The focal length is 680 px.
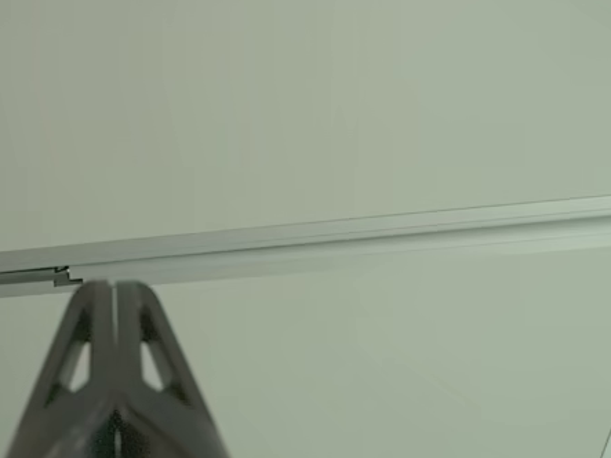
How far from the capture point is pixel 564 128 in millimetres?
839

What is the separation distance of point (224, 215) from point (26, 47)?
0.279 metres

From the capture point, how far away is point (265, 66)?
0.696m

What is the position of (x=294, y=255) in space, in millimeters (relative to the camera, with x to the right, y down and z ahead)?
(-14, 32, 817)

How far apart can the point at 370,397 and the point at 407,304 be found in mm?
149

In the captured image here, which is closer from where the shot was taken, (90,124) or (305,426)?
(90,124)

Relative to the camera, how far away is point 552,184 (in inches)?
34.29

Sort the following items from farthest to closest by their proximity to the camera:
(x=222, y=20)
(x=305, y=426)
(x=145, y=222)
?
1. (x=305, y=426)
2. (x=145, y=222)
3. (x=222, y=20)

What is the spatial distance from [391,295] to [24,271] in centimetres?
44.9

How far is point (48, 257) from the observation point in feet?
2.347

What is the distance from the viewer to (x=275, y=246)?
0.803 meters

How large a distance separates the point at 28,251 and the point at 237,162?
251 millimetres

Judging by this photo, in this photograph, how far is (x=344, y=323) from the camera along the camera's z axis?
2.910ft

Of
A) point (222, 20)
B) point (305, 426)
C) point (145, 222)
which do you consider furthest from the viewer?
point (305, 426)

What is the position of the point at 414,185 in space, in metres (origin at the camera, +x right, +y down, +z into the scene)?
(0.117, -0.048, 0.817)

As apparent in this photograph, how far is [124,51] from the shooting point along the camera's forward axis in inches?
25.23

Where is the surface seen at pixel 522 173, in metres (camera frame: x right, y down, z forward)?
(0.237, -0.062, 0.851)

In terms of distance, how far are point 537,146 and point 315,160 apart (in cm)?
25.4

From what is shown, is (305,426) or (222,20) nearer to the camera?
(222,20)

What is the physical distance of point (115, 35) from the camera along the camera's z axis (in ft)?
2.068

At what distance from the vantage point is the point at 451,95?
2.544ft

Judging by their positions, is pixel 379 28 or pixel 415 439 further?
pixel 415 439

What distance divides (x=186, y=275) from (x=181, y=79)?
235 mm
